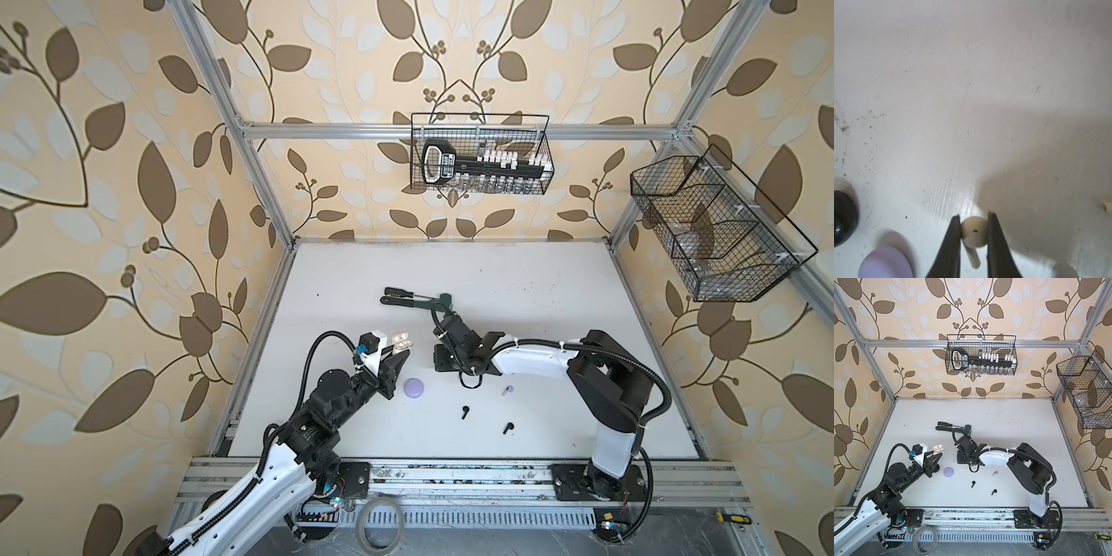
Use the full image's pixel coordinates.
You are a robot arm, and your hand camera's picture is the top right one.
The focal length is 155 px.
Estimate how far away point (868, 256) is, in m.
0.124
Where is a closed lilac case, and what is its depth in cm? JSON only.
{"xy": [886, 263], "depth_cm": 11.9}
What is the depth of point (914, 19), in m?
0.129
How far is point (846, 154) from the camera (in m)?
0.157
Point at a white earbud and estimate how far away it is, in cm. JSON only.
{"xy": [973, 232], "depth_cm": 9.5}
